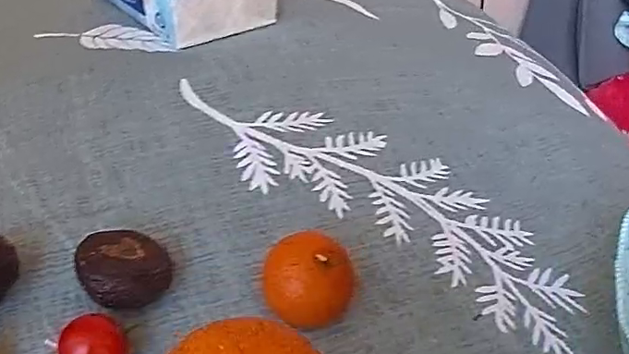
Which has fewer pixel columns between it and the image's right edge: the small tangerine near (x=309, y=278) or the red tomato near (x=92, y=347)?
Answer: The small tangerine.
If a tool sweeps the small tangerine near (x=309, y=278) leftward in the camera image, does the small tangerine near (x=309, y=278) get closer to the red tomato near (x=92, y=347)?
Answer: Yes.
